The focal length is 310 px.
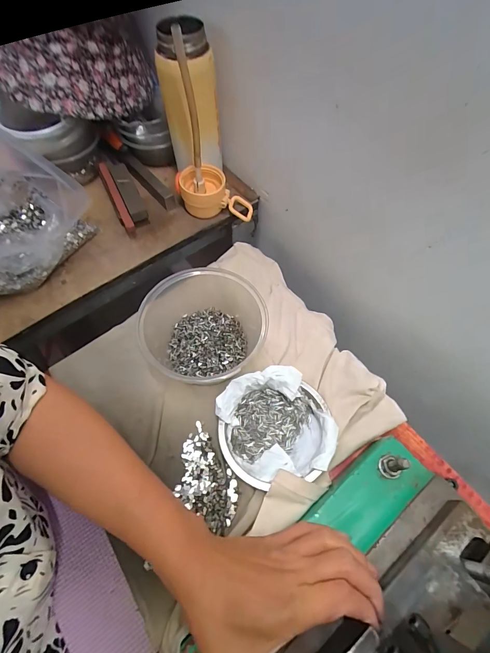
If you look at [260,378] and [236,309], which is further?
[236,309]

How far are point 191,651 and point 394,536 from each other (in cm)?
18.5

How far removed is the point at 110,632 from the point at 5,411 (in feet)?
0.726

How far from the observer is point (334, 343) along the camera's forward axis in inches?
16.91

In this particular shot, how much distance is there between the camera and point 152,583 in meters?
0.290

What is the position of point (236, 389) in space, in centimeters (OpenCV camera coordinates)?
(-0.9, 7.3, 36.1)

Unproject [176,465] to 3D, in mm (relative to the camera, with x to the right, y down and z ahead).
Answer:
(-75, 151, 342)

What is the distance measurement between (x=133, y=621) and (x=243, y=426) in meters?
0.197

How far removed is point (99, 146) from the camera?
504 millimetres

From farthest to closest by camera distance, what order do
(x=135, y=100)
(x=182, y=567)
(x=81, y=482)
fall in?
(x=135, y=100) > (x=81, y=482) > (x=182, y=567)

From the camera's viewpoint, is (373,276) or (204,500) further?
(373,276)

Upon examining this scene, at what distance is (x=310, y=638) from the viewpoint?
0.236m

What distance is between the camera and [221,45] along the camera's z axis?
1.145 ft

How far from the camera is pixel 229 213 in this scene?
0.479 metres

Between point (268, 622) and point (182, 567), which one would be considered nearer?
point (268, 622)

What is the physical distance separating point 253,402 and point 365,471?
13.9cm

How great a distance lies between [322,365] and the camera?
402 mm

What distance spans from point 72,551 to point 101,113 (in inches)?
20.36

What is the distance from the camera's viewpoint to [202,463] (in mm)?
341

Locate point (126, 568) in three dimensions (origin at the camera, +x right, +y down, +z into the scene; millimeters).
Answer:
(-113, 231, 300)

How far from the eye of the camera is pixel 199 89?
37.9cm

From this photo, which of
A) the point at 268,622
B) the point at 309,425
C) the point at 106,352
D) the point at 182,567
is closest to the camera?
the point at 268,622

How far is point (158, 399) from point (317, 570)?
23.8cm
